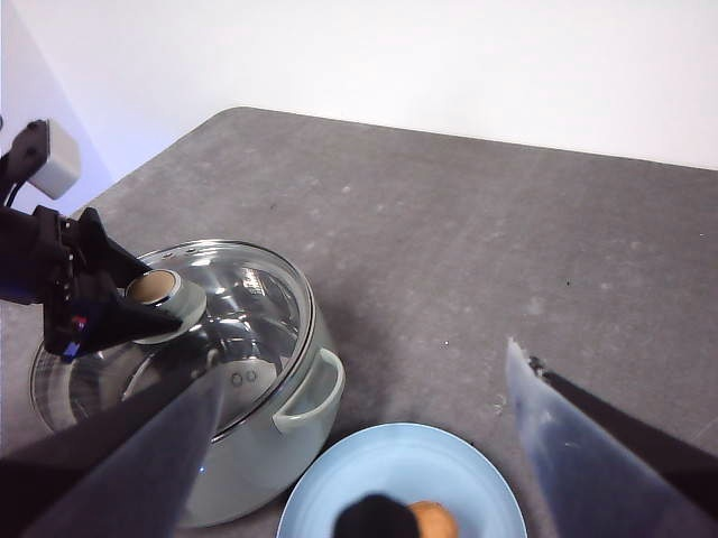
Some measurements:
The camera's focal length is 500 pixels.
**Question:** In the picture, if the lid at (259, 304) slid a little to the left, would the sideways gap between the lid at (259, 304) and the potato at (436, 521) widen?
**Answer:** Yes

**Question:** Sweeping the gripper from the image's right edge toward its left edge, which object does it meet first, the lid at (259, 304) or the potato at (436, 521)?
**Answer:** The potato

**Question:** If a torch held at the camera lights two identical objects, which ends up lit more strongly, the potato at (436, 521) or the lid at (259, 304)?
**Answer:** The potato

